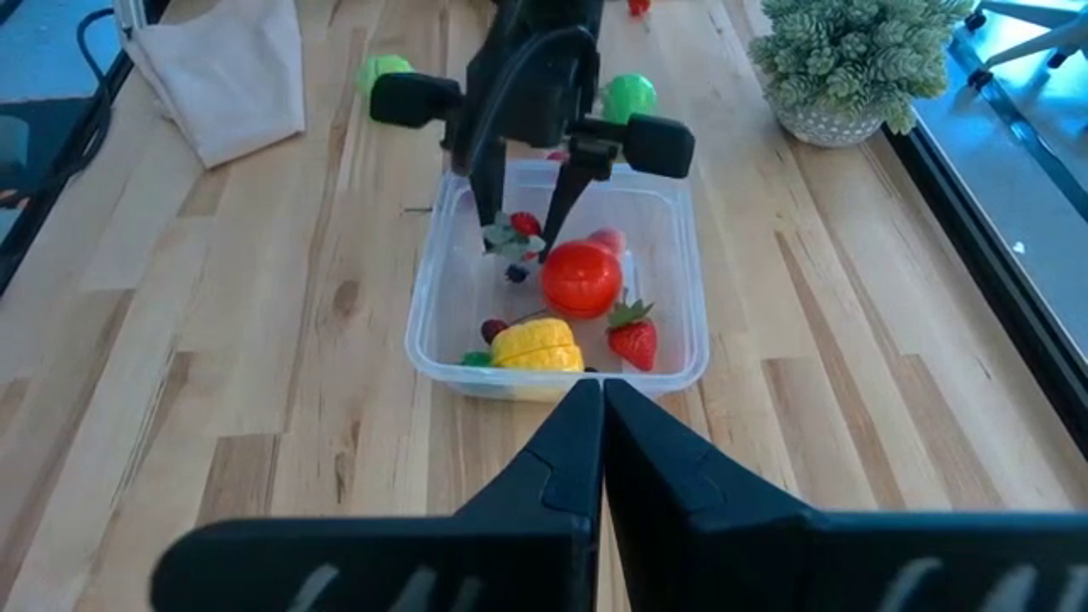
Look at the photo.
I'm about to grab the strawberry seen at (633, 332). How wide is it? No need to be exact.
0.03m

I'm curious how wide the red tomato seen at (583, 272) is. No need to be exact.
0.05m

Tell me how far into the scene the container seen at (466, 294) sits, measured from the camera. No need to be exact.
0.40m

